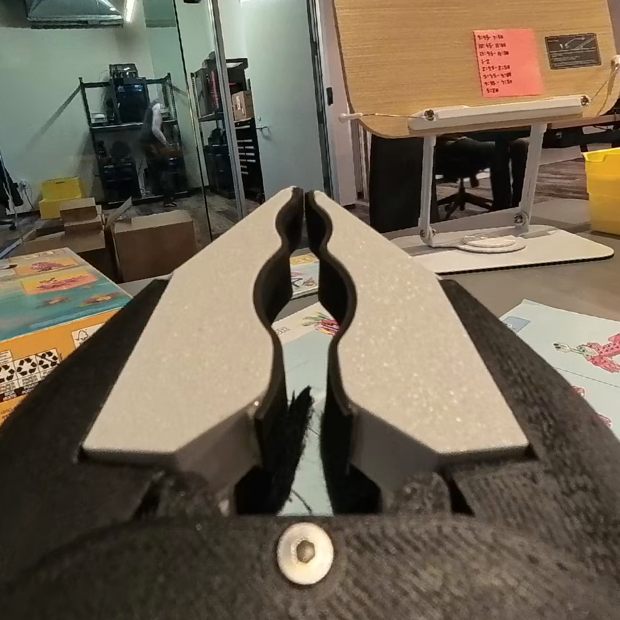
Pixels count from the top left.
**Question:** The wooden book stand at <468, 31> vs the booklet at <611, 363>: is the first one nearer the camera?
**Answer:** nope

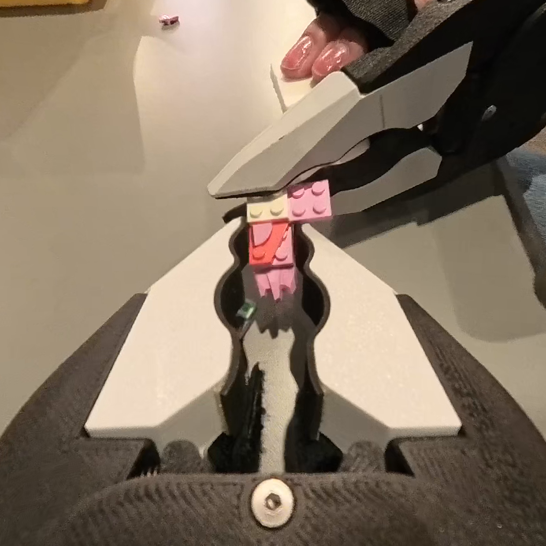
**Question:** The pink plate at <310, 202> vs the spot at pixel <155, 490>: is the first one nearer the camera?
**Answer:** nope

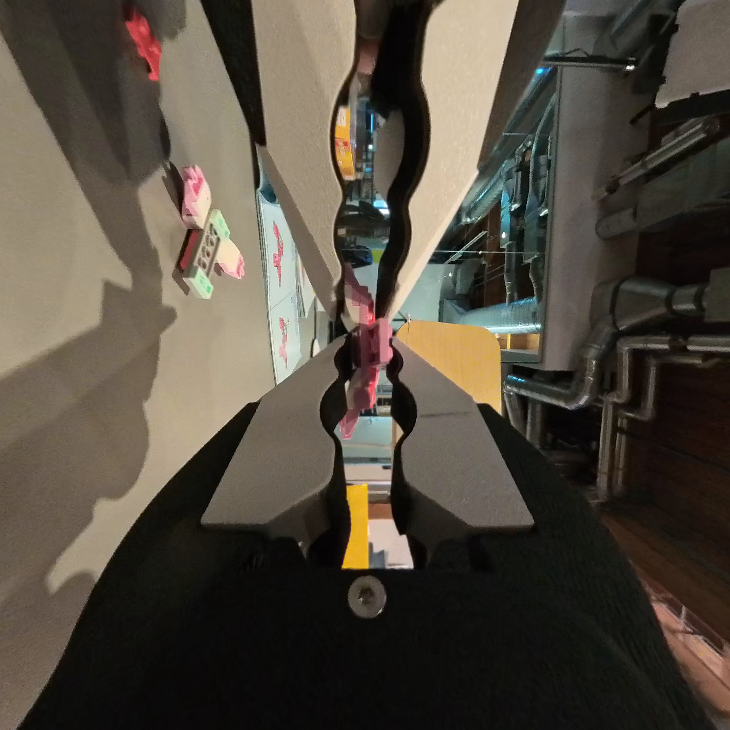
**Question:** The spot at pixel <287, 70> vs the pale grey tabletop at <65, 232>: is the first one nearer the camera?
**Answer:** yep

